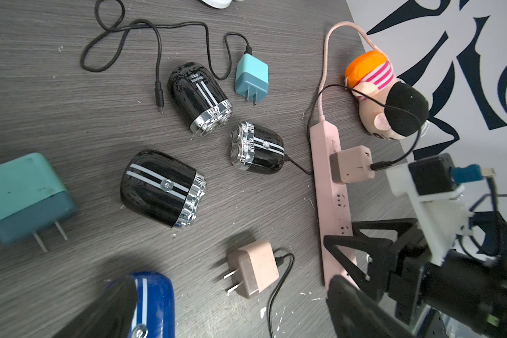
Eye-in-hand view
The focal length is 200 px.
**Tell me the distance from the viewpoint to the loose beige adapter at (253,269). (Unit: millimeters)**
The loose beige adapter at (253,269) is at a depth of 199 mm.

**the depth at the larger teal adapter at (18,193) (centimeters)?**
The distance between the lens and the larger teal adapter at (18,193) is 13 cm.

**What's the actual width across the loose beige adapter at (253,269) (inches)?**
The real-world width of the loose beige adapter at (253,269) is close to 2 in.

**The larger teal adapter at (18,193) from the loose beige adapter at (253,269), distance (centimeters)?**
The real-world distance between the larger teal adapter at (18,193) and the loose beige adapter at (253,269) is approximately 19 cm.

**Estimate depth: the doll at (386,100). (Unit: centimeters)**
The range from the camera to the doll at (386,100) is 37 cm.

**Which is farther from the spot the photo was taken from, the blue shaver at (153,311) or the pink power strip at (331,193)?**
Of the pair the blue shaver at (153,311) and the pink power strip at (331,193), the one farther out is the pink power strip.

